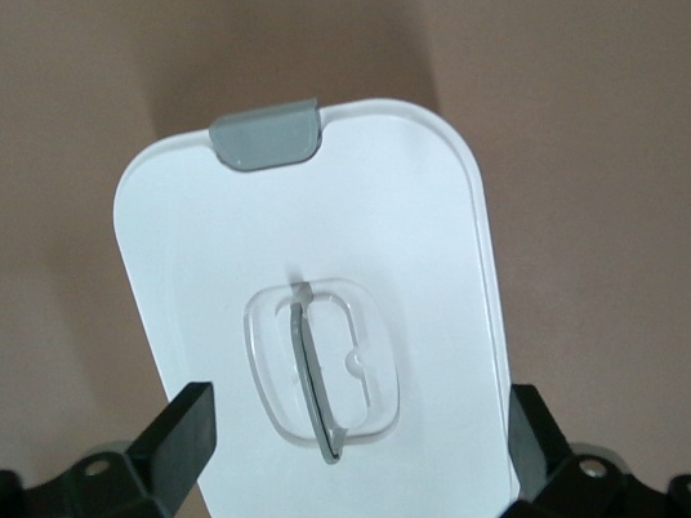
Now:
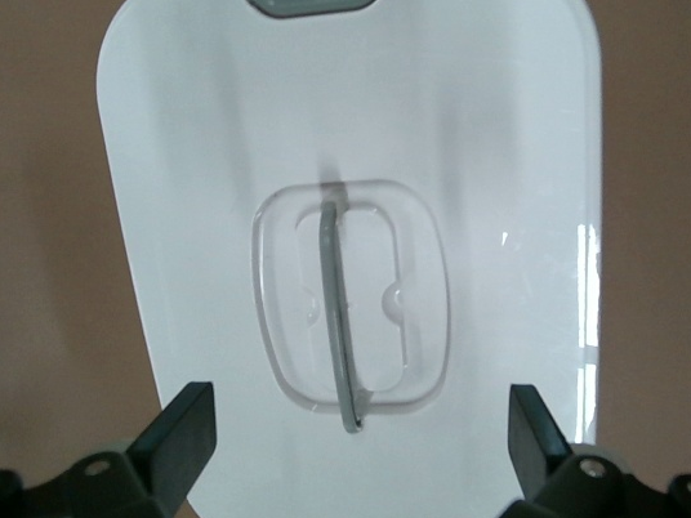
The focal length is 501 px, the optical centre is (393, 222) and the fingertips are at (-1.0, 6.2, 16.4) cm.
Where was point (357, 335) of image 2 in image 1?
[329, 389]
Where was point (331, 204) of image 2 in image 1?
[298, 302]
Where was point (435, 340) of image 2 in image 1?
[389, 387]
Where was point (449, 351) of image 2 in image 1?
[400, 393]
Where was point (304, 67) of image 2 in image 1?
[268, 204]
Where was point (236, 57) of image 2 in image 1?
[217, 200]
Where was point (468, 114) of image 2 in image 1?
[391, 229]
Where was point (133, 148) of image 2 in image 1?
[147, 269]
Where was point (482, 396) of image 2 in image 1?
[429, 424]
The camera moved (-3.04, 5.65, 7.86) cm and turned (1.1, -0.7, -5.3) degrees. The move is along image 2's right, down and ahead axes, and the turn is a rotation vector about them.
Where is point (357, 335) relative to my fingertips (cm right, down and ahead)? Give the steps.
In image 1: (329, 389)
Lens distortion: small
Corrected for the turn = (329, 389) rotated by (-1.1, 0.7, 5.3) degrees = (319, 393)
Shift in y = 393 - 335 = 58 px
Pixels from centre = 393 - 222 = 171 px
Depth = (focal length · move down - pixels from centre · move ahead) / shift = (501 · 5.65 - 171 · 7.86) / 58 = (2830.65 - 1344.06) / 58 = 1486.59 / 58 = 25.6 cm
Right of the camera = (x - centre x) · depth / focal length = (357 - 393) · 25.6 / 501 = -1.8 cm
Down from the camera = (y - centre y) · depth / focal length = (335 - 222) · 25.6 / 501 = 5.8 cm
Offset = (right, down, depth) - fingertips = (-1.8, 5.8, 25.6) - (-1.0, 6.2, 16.4) = (-0.8, -0.4, 9.2) cm
Between the fingers? no
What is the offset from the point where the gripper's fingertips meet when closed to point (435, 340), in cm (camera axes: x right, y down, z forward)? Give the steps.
In image 1: (389, 387)
Lens distortion: small
Corrected for the turn = (389, 387) rotated by (-1.1, 0.7, 5.3) degrees = (379, 397)
Shift in y = 397 - 340 = 57 px
Pixels from centre = 397 - 222 = 175 px
Depth = (focal length · move down - pixels from centre · move ahead) / shift = (501 · 5.65 - 175 · 7.86) / 57 = (2830.65 - 1375.5) / 57 = 1455.15 / 57 = 25.5 cm
Right of the camera = (x - centre x) · depth / focal length = (435 - 393) · 25.5 / 501 = 2.1 cm
Down from the camera = (y - centre y) · depth / focal length = (340 - 222) · 25.5 / 501 = 6.0 cm
Offset = (right, down, depth) - fingertips = (2.1, 6.0, 25.5) - (-1.0, 6.2, 16.4) = (3.1, -0.2, 9.1) cm
Between the fingers? no
